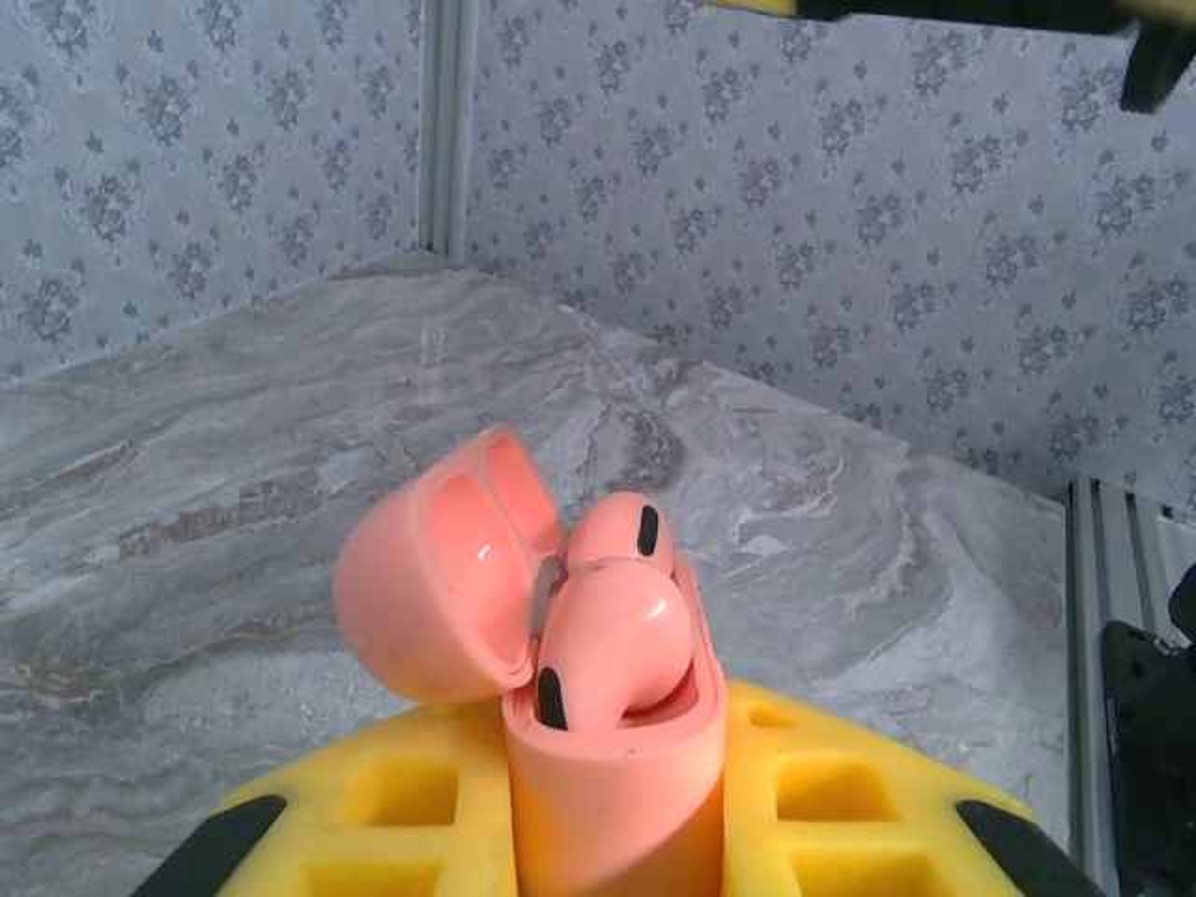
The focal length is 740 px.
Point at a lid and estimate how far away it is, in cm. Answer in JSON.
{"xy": [438, 578], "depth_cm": 6.0}
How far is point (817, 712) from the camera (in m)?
0.078
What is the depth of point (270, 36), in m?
0.609
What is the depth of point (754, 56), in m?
0.653
